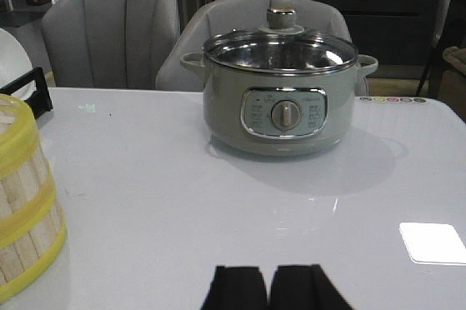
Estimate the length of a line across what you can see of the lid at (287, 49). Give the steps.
Physical span ~ 22.7 cm
Edge pixels: (209, 39), (356, 58)
Span in the image = sqrt((356 - 209)**2 + (58 - 39)**2) = 148 px
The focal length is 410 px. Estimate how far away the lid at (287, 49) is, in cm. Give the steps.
Distance = focal length * physical span / span in the image = 410 * 22.7 / 148 = 62.9 cm
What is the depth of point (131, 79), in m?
1.45
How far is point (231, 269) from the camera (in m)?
0.12
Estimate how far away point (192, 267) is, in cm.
42.7
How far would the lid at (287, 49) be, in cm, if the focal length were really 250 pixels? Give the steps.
Distance = focal length * physical span / span in the image = 250 * 22.7 / 148 = 38.3 cm
